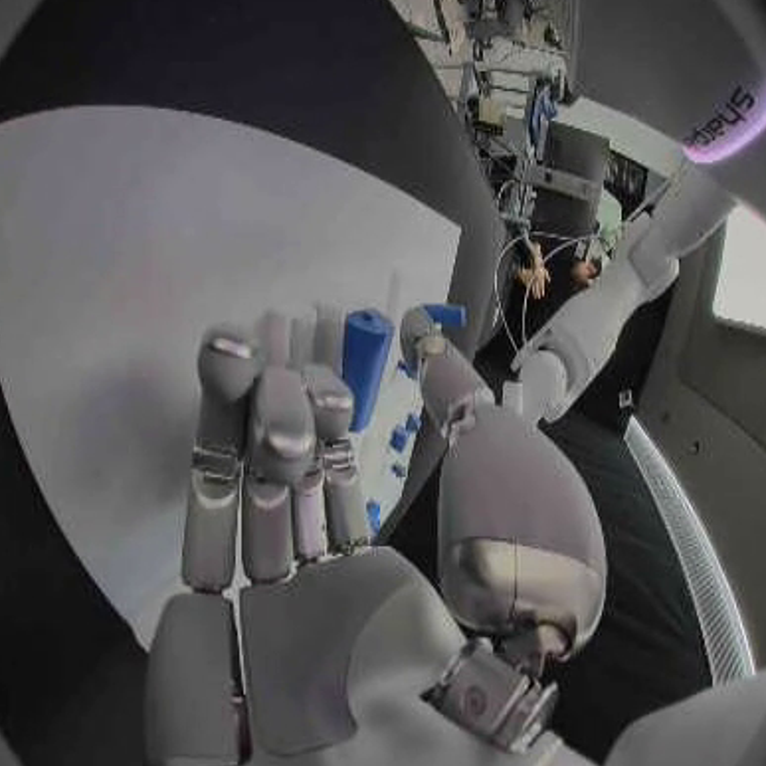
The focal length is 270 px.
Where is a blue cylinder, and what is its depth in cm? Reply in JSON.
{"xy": [369, 333], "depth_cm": 15.2}
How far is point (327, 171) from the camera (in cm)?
12.3
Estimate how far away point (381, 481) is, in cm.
35.0
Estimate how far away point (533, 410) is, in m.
0.364
